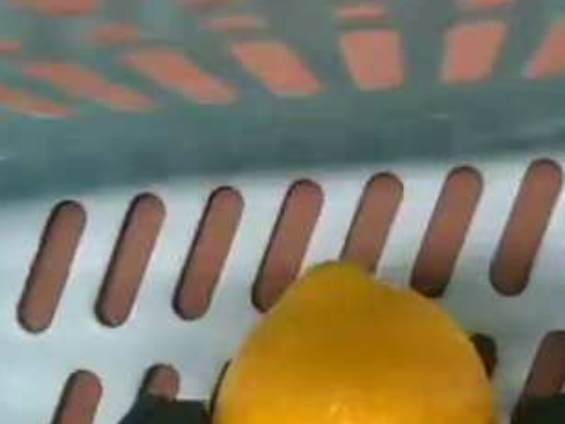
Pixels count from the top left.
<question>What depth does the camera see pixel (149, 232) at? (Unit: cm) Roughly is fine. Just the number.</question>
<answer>20</answer>
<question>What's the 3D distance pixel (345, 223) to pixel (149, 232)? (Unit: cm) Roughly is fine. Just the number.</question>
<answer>5</answer>
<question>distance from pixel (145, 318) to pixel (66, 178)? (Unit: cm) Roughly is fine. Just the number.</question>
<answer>4</answer>
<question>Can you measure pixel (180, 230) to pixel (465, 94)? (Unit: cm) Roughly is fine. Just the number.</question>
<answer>9</answer>
